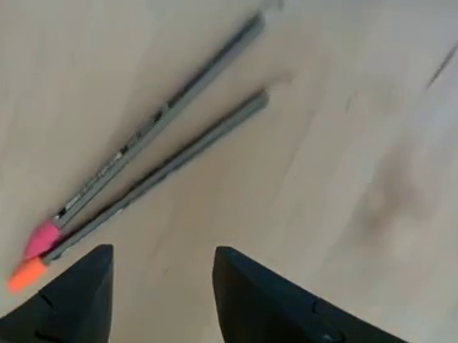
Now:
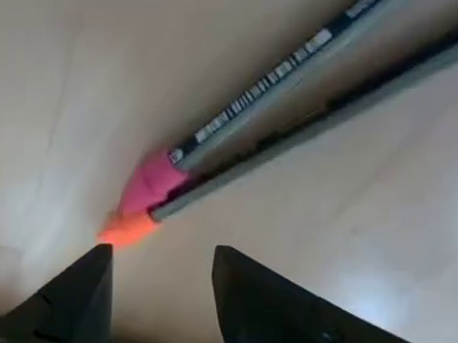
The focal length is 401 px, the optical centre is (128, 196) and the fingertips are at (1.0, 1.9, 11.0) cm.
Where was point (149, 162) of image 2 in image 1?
[40, 225]
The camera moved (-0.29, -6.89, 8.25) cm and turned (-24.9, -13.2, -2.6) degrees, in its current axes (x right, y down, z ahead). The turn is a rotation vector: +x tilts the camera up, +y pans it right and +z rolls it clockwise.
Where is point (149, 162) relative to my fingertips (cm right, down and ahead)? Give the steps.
Same point in image 1: (40, 225)
Lens distortion: small
Corrected for the turn = (40, 225) rotated by (24.9, 13.2, 2.6) degrees = (135, 43)
Parallax in y = 43 - 162 = -119 px
Pixels from centre = 43 - 196 = -153 px
Depth = (focal length · move down - pixels from centre · move ahead) / parallax = (401 · (-6.89) - (-153) · 8.25) / (-119) = (-2762.89 - (-1262.25)) / (-119) = -1500.64 / (-119) = 12.6 cm
Right of the camera = (x - centre x) · depth / focal length = (149 - 128) · 12.6 / 401 = 0.7 cm
Down from the camera = (y - centre y) · depth / focal length = (162 - 196) · 12.6 / 401 = -1.1 cm
Offset = (right, down, depth) - fingertips = (0.7, -1.1, 12.6) - (1.0, 1.9, 11.0) = (-0.3, -3.0, 1.6) cm
If I closed now, would that point be between the fingertips? no
